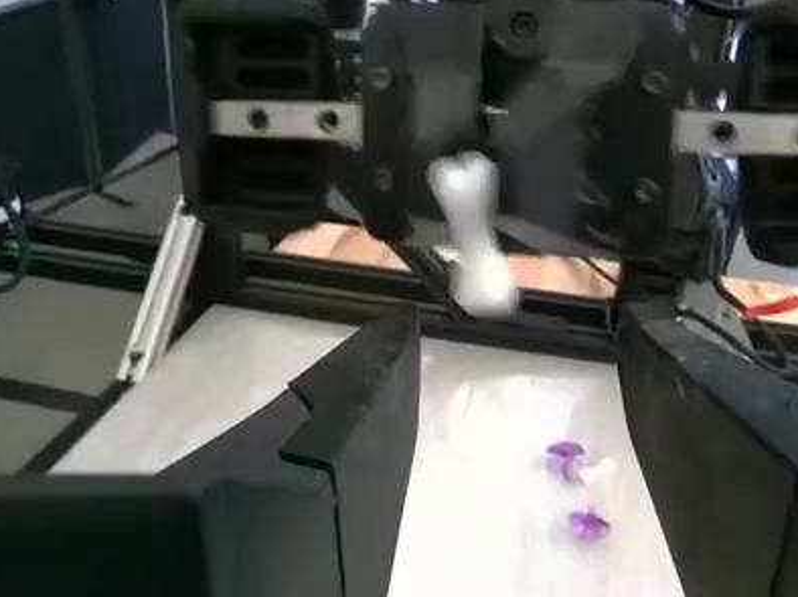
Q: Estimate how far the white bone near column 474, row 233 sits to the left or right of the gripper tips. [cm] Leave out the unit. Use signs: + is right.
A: -1.0
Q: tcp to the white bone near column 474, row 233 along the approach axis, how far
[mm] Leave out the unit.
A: 40
